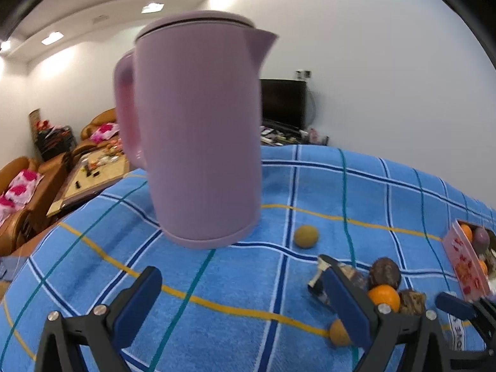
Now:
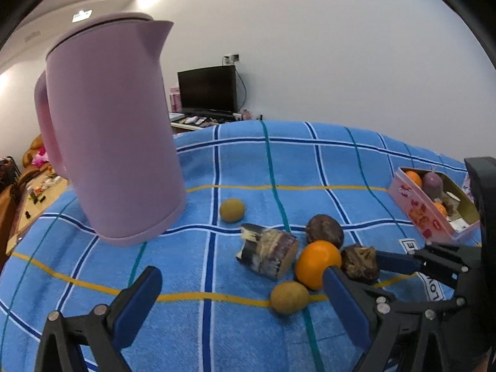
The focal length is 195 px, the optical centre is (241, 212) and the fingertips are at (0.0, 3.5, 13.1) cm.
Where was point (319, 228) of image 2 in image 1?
[381, 272]
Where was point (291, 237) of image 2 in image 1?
[361, 276]
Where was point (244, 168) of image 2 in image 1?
[319, 195]
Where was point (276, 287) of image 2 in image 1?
[337, 319]
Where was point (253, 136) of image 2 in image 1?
[331, 164]
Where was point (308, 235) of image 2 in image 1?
[371, 277]
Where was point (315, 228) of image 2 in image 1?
[379, 271]
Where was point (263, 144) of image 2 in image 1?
[340, 175]
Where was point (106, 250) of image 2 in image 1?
[169, 247]
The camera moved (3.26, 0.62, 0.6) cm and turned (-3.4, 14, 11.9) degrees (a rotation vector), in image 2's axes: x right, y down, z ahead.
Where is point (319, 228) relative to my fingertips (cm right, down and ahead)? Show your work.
Same point in image 1: (381, 272)
Lens distortion: too large to triangulate
Depth by eye ~ 17.0 cm
Right of the camera ~ 7.1 cm
Down from the camera ~ 1.5 cm
Offset = (right, down, depth) - fingertips = (7.1, 1.5, 17.0) - (0.0, 3.5, 13.1) = (7.1, -2.0, 3.9) cm
If I closed now, would that point be between the fingertips? no
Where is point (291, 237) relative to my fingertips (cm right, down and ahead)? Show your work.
Same point in image 1: (361, 276)
Lens distortion: too large to triangulate
Depth by eye ~ 14.9 cm
Right of the camera = (x - centre x) * depth / focal length = (291 - 241) * 14.9 / 195 = 3.8 cm
Down from the camera = (y - centre y) * depth / focal length = (237 - 212) * 14.9 / 195 = 1.9 cm
Offset = (right, down, depth) - fingertips = (3.8, 1.9, 14.9) - (0.0, 3.5, 13.1) = (3.8, -1.6, 1.8) cm
If I closed now, would that point be between the fingertips? no
